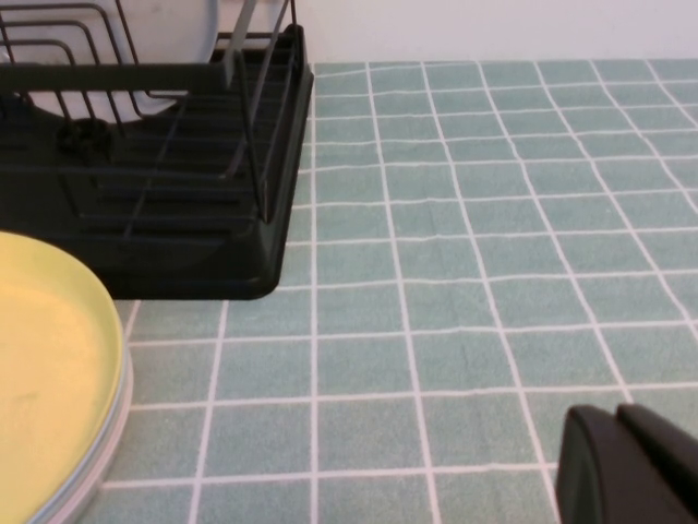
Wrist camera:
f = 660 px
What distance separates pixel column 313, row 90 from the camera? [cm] Somewhere near 55 centimetres.
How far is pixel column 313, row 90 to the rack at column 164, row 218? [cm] Somewhere around 23 centimetres.
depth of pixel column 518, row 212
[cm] I'd say 43 centimetres.
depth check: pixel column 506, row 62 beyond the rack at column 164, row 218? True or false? true
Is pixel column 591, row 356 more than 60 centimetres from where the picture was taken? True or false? false
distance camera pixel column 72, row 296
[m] Close to 0.33 metres.
